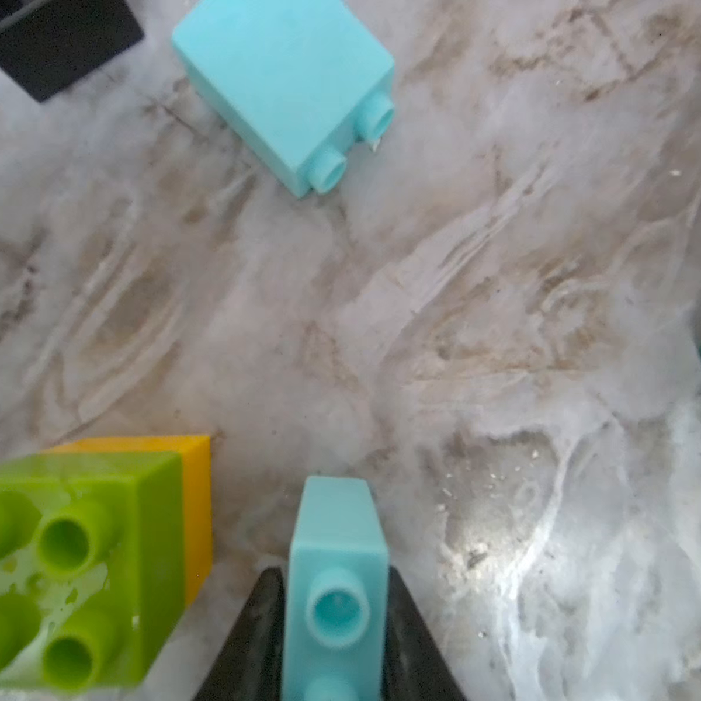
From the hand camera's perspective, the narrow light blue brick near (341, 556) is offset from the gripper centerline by 35 mm up.
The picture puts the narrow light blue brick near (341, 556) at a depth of 62 mm.
